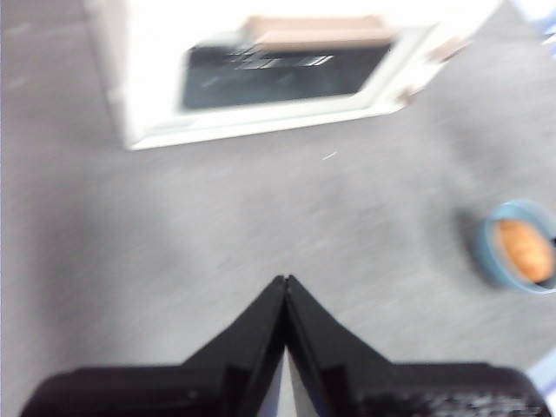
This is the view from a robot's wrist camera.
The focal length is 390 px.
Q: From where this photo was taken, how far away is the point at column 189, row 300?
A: 38.5 centimetres
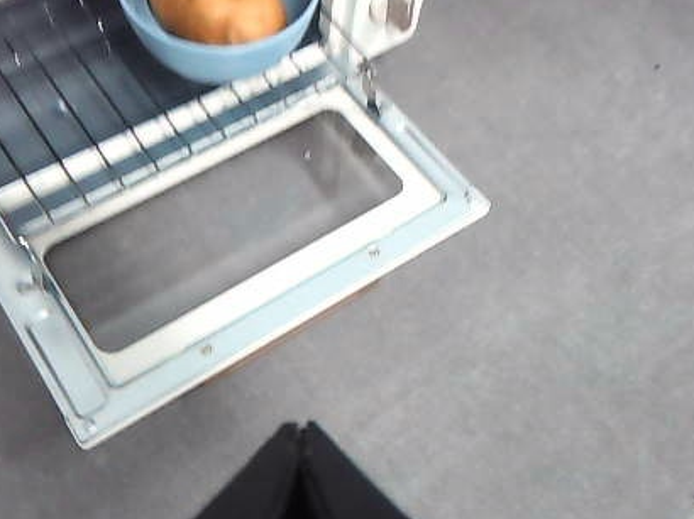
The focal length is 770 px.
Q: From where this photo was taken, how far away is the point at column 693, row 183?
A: 58.5 centimetres
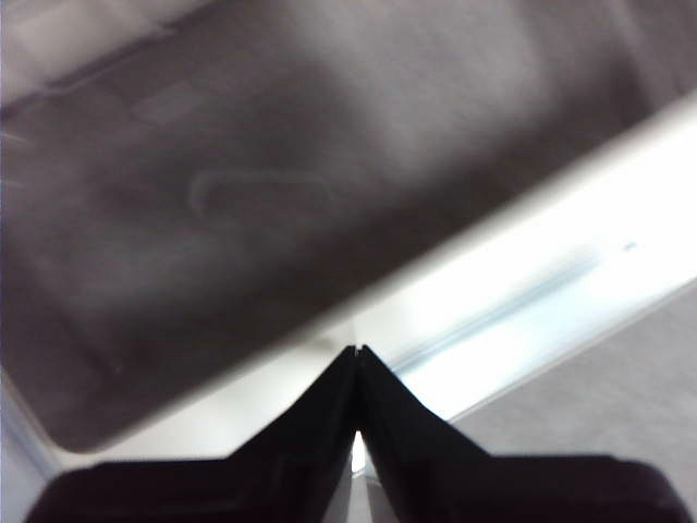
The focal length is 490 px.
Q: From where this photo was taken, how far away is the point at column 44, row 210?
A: 16.2 centimetres
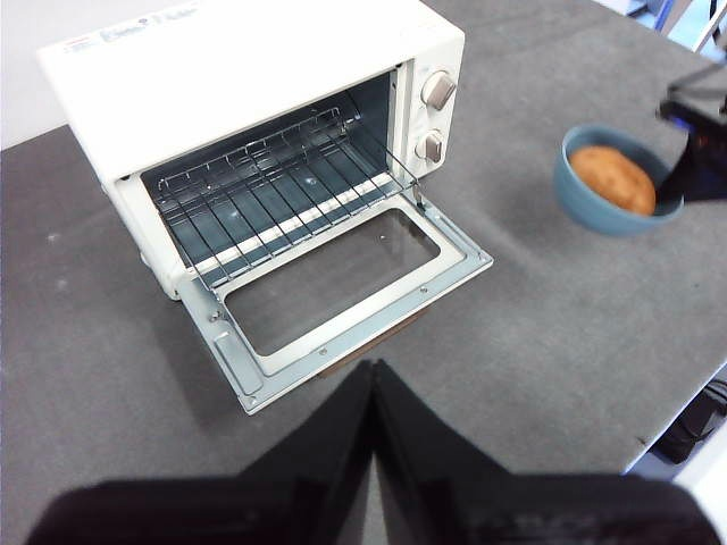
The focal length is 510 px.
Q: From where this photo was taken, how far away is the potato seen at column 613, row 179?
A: 50.7 centimetres
